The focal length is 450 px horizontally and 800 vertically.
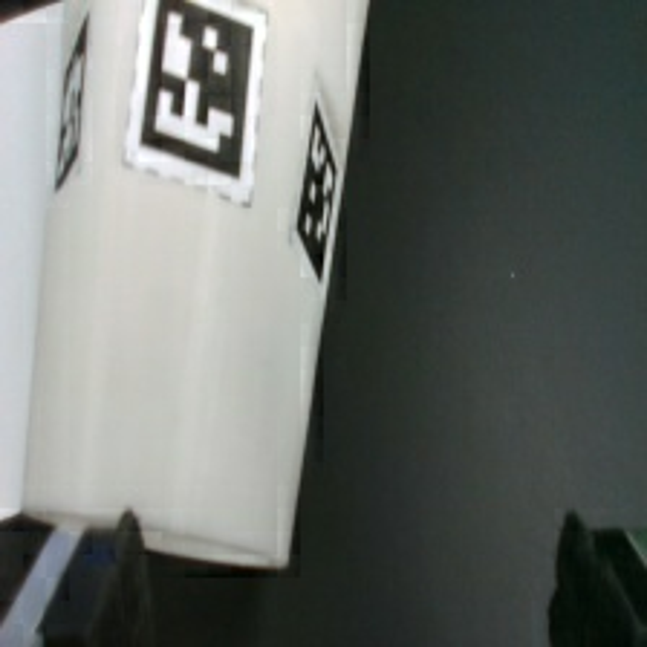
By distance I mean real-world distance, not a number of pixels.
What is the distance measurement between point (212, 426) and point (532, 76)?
0.168 metres

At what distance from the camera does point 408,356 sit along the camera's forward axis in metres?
0.161

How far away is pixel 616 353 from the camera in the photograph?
0.162m

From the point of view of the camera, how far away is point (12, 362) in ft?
0.522

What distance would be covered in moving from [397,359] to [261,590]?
0.206 feet

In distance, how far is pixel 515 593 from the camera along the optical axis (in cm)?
13.9

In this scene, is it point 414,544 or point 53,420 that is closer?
point 53,420

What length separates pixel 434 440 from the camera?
0.153 metres

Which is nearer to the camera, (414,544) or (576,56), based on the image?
(414,544)

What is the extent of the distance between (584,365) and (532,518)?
39 millimetres

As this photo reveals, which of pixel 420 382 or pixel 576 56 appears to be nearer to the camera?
pixel 420 382

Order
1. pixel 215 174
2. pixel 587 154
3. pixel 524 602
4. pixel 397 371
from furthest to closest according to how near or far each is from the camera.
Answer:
pixel 587 154 → pixel 397 371 → pixel 524 602 → pixel 215 174

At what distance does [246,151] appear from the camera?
0.096 m

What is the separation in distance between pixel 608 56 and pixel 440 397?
124 mm

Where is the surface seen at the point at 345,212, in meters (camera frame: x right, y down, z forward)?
(0.007, -0.023, 0.177)

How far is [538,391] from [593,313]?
0.096ft

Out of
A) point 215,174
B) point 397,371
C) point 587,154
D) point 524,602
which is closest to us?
point 215,174

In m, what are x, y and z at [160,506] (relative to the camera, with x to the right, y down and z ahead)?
(-0.032, 0.020, 0.088)

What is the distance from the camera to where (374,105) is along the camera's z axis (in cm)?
19.1

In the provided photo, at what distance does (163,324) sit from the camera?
9.1cm

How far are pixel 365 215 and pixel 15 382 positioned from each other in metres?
0.128

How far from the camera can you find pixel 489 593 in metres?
0.139

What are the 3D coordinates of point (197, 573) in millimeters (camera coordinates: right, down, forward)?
(-40, 44, 141)
